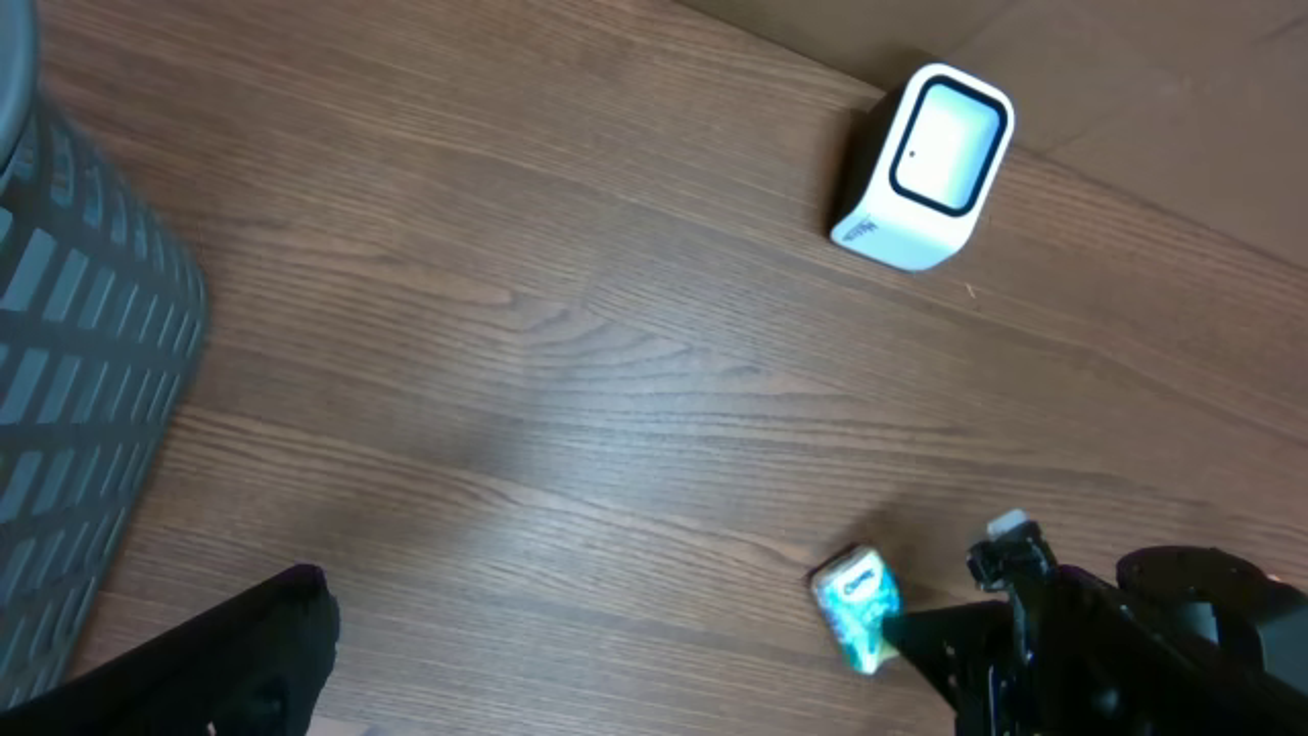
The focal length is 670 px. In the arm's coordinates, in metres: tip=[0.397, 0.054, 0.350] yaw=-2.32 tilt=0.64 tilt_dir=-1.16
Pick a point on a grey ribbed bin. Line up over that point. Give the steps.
Grey ribbed bin: at (103, 283)
Going straight down, the gripper lands at: (501, 483)
Error right in the picture ~ -0.158 m
Error up in the picture ~ 0.082 m
Picture right, in the arm's axes = (cos(yaw), sin(yaw)) = (cos(-2.32), sin(-2.32)) = (-0.681, -0.732)
Picture up, in the arm's axes = (-sin(yaw), cos(yaw)) = (0.732, -0.681)
Move = error right * picture right + error up * picture up = -0.158 * (-0.681, -0.732) + 0.082 * (0.732, -0.681) = (0.168, 0.060) m
New position = tip + move = (0.397, 0.054) + (0.168, 0.060) = (0.565, 0.114) m
Length of the move = sqrt(0.168**2 + 0.060**2) = 0.178 m
Lined up before the move (within 0.02 m)? 0.178 >= 0.02, so no
